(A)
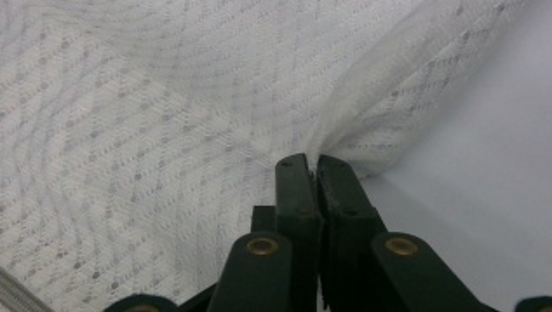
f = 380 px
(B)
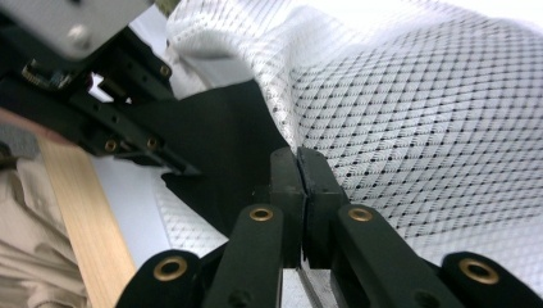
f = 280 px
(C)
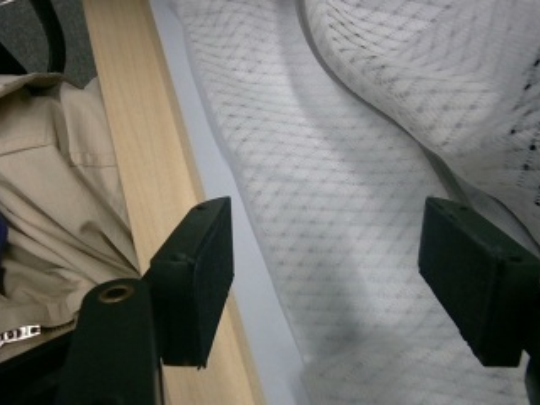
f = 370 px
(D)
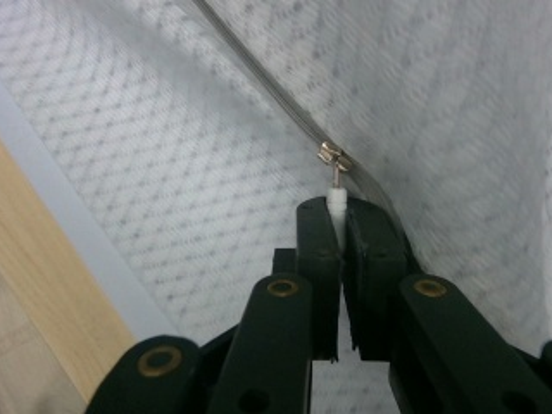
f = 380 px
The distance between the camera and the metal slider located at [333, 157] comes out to 4.6in.
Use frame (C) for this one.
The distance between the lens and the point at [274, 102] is 6.9in.
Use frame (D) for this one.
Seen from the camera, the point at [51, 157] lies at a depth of 5.9in.
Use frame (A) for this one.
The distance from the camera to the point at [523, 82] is 5.2in.
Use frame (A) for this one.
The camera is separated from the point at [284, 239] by 2.9in.
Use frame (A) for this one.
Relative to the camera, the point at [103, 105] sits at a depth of 5.8in.
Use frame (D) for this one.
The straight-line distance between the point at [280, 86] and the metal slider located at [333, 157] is 1.3in.
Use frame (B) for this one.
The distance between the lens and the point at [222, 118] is 7.1in.
